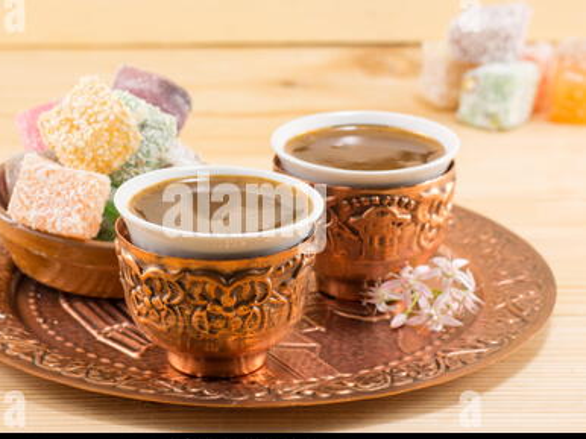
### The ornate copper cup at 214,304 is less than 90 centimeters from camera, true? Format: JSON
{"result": true}

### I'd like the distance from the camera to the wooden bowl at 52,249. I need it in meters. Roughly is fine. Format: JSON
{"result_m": 0.50}

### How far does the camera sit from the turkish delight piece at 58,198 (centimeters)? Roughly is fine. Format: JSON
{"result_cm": 49}

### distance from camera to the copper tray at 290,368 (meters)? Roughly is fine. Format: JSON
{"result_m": 0.47}

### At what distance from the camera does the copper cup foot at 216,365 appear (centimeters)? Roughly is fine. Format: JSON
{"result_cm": 46}

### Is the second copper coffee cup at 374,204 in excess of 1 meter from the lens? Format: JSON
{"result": false}

